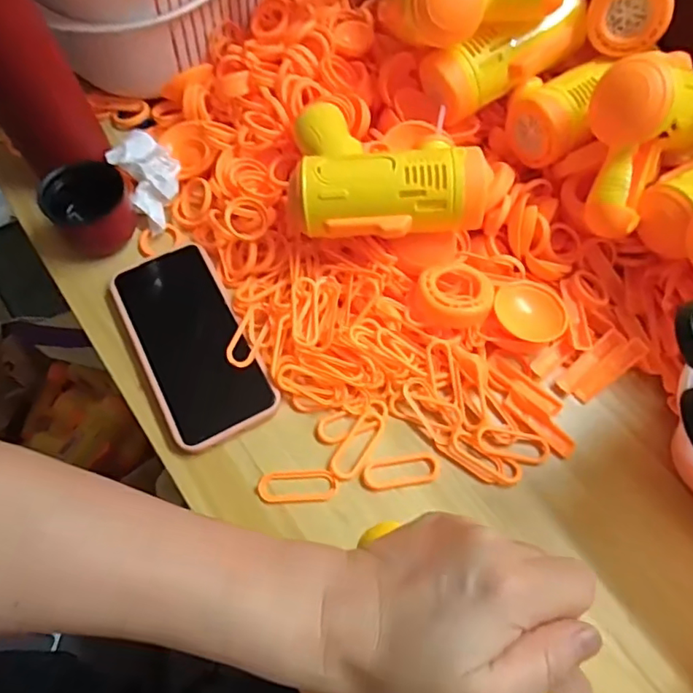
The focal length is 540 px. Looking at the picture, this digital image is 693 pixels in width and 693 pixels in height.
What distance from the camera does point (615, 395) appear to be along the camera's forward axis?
1.345ft

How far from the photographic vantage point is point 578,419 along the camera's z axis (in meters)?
0.402

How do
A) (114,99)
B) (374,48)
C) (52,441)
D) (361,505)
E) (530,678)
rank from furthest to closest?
(52,441) → (114,99) → (374,48) → (361,505) → (530,678)

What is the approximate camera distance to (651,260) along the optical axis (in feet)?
1.455

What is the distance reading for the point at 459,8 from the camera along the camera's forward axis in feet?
1.287

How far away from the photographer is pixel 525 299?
1.324ft

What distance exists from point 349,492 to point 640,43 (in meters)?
0.403

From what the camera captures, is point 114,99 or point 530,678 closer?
point 530,678

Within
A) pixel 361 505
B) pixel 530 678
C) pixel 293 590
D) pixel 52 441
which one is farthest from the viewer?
pixel 52 441

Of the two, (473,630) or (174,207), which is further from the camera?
(174,207)

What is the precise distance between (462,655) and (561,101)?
0.391m

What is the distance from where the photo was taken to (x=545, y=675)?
0.201 metres

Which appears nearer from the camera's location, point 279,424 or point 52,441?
point 279,424

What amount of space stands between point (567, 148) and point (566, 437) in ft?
0.740

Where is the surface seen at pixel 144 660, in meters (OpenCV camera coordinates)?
(-0.221, 0.343, 0.595)

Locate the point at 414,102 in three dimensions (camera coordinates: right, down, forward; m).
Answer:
(0.059, -0.212, 0.472)

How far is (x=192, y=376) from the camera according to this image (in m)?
0.713

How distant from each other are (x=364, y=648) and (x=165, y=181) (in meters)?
0.399

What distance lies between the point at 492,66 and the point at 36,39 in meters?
0.341

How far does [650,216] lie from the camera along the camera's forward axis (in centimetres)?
40.4

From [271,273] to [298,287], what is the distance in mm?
38

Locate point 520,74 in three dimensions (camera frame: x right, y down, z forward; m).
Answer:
(0.140, -0.219, 0.438)

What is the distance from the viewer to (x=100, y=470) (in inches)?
28.71
